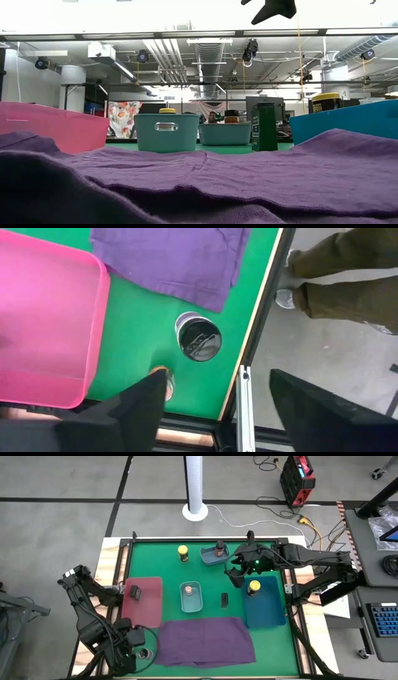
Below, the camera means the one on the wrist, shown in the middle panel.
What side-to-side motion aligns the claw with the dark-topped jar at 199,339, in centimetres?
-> left 1.2 cm
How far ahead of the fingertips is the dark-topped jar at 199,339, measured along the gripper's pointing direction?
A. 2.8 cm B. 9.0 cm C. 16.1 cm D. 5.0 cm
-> B
